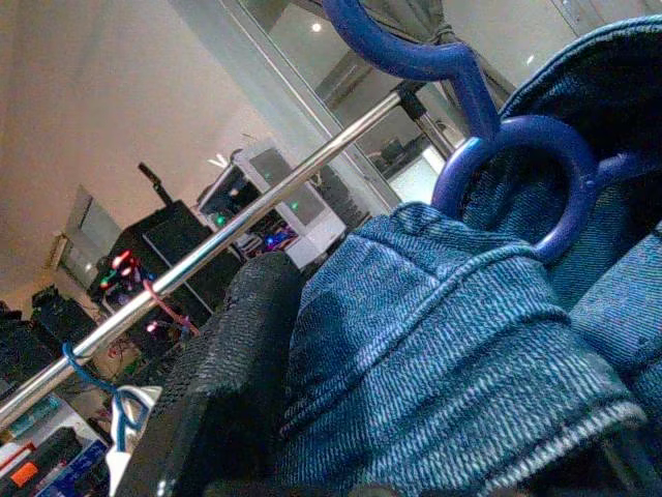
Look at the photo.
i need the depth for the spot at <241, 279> approximately 8.3 centimetres
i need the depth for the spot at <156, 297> approximately 58.5 centimetres
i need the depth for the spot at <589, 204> approximately 9.7 centimetres
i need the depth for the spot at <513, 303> approximately 6.1 centimetres
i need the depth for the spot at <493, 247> approximately 7.1 centimetres
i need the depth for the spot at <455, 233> approximately 7.8 centimetres
